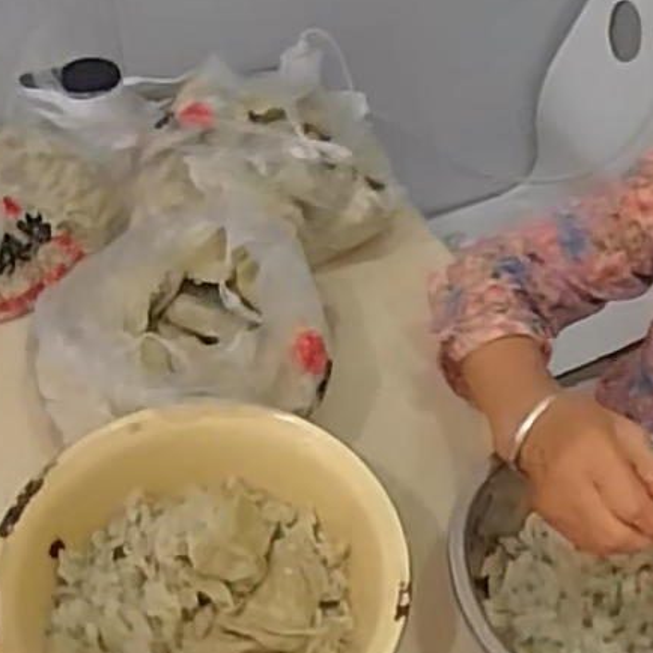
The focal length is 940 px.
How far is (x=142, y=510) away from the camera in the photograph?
730 millimetres

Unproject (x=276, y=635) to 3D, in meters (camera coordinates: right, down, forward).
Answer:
(-0.034, 0.211, 0.642)

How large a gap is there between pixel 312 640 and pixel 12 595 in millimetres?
204

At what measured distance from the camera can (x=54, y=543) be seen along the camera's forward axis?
684 millimetres

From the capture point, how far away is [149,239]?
88.4 cm

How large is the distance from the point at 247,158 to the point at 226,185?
33 mm

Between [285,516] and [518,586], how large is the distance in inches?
7.44

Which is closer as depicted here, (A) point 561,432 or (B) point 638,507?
(B) point 638,507

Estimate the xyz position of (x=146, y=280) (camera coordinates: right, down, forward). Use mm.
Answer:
(-158, -40, 844)

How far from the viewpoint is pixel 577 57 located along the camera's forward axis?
150.5 cm

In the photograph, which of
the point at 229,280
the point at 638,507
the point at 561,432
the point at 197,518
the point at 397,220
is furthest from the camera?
the point at 397,220

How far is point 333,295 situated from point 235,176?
0.144 meters

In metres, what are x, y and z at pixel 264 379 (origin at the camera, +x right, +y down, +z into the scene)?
(-0.048, 0.042, 0.736)

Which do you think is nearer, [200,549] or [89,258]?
[200,549]

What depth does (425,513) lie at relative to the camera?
79.0cm

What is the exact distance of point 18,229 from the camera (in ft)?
2.882

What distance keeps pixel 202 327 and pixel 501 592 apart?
1.112 feet

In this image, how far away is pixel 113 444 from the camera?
2.351 ft

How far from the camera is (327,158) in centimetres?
92.0

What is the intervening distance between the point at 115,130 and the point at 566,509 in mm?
635

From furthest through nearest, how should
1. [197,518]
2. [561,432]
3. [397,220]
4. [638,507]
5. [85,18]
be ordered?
[85,18] → [397,220] → [197,518] → [561,432] → [638,507]

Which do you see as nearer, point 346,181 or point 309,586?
point 309,586

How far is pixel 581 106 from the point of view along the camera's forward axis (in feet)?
5.185
